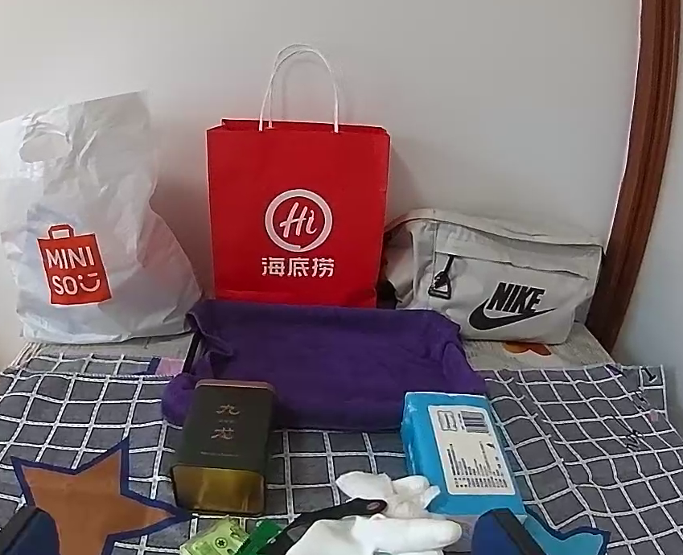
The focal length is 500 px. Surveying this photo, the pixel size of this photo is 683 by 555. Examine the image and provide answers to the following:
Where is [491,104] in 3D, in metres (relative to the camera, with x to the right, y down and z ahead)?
(0.243, -0.281, 0.734)

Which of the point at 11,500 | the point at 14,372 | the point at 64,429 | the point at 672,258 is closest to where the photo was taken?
the point at 11,500

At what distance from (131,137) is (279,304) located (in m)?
0.302

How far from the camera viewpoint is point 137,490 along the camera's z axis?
395 mm

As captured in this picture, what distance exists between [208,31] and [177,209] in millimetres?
276

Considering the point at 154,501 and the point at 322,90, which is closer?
the point at 154,501

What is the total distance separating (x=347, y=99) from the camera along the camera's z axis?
70.0 cm

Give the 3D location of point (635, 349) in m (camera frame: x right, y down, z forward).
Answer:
(0.567, 0.107, 0.819)

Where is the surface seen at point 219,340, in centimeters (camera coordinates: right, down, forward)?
(-15.3, 7.8, 60.5)

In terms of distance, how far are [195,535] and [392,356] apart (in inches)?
14.59

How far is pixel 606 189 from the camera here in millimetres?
820

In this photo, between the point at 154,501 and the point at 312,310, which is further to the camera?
the point at 312,310

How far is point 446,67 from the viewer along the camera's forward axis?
2.300 ft

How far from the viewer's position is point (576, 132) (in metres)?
0.771

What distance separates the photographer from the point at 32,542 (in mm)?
76

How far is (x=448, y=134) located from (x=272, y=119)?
26.8 centimetres

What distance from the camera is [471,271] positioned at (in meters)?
0.688

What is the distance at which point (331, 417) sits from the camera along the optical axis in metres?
0.498

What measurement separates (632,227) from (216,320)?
75.2cm

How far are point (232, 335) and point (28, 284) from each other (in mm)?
284

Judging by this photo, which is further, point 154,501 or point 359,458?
point 359,458

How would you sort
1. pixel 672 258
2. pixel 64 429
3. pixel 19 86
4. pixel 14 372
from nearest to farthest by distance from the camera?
pixel 64 429 < pixel 14 372 < pixel 19 86 < pixel 672 258

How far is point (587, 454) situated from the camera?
1.648 feet
